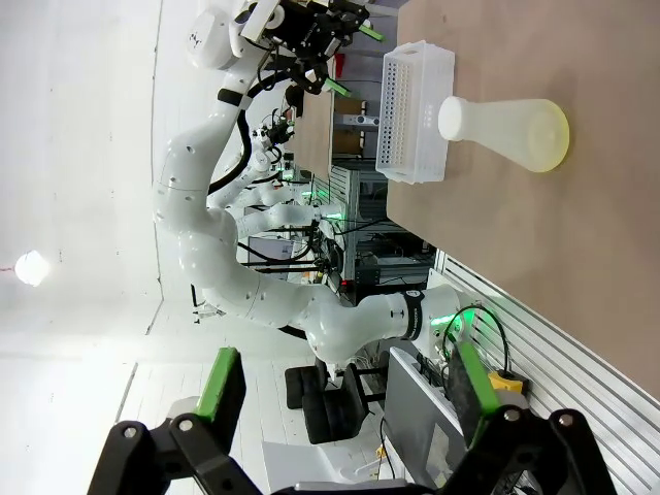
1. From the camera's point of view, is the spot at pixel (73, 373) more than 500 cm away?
nope
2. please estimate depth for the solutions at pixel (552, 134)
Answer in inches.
17.0 in
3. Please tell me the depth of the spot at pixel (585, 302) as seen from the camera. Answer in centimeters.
39.7 cm
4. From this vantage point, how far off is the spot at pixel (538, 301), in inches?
19.0 in
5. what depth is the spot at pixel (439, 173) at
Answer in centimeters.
72.1 cm
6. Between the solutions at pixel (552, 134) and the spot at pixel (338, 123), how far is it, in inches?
61.7 in
